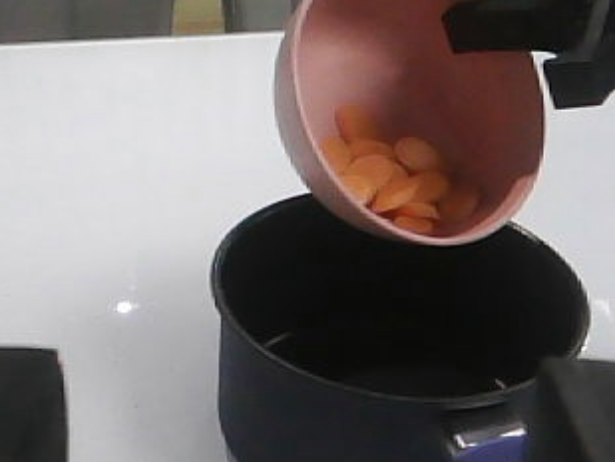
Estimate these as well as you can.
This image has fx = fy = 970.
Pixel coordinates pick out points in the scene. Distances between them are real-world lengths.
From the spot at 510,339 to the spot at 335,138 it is 14.0cm.
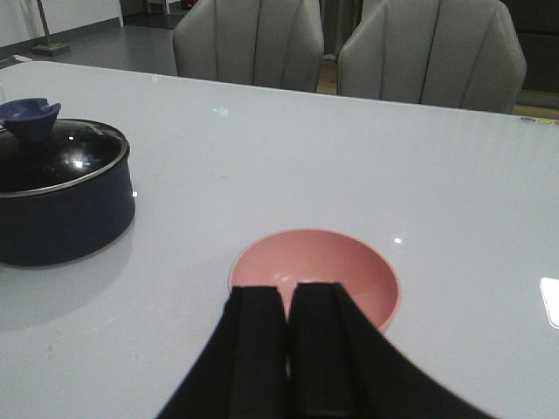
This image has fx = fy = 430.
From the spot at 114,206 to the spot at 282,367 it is 40.6cm.
